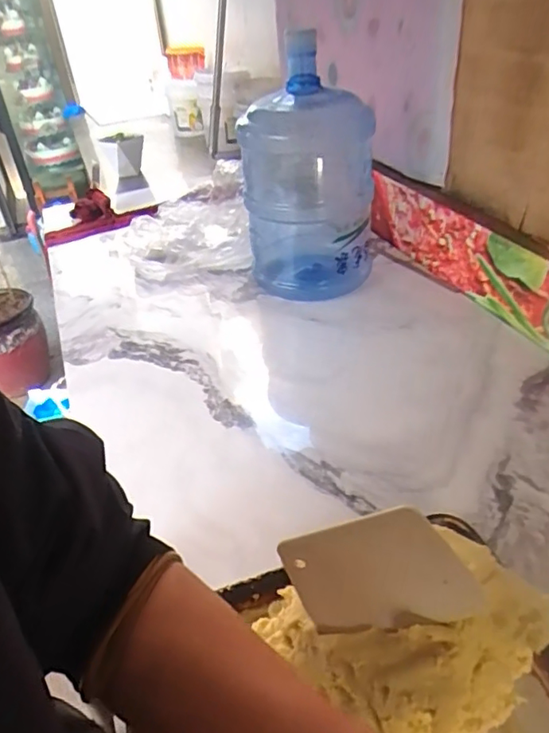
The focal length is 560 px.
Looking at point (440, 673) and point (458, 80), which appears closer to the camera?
point (440, 673)

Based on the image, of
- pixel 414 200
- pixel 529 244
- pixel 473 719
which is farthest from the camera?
pixel 414 200

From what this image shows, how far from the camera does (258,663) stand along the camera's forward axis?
0.954 ft

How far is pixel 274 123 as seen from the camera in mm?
1000

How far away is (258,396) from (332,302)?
0.993 feet

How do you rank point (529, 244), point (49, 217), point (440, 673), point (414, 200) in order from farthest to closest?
point (49, 217) → point (414, 200) → point (529, 244) → point (440, 673)

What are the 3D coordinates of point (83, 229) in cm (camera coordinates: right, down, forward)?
(-56.7, -40.8, 165.7)

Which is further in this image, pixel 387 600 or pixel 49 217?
pixel 49 217

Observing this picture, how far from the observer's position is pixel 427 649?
37.3 centimetres

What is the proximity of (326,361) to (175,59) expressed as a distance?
7.231 feet

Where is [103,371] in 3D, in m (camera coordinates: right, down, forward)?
(-0.326, 0.010, 1.065)

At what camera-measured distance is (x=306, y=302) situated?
1.173m

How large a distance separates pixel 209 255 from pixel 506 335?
70.9cm

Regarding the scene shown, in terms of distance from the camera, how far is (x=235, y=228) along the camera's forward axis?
139.5 centimetres

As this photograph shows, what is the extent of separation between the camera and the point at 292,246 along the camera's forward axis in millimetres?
1304

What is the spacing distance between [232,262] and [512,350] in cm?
67.1

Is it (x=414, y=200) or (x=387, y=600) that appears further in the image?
(x=414, y=200)

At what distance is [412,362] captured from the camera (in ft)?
3.306

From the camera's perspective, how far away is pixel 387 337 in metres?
1.073

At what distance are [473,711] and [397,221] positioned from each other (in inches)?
44.42

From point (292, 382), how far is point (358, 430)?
0.166m

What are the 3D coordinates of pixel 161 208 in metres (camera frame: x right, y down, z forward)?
(-0.327, -0.459, 1.618)

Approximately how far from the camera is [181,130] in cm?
239.5
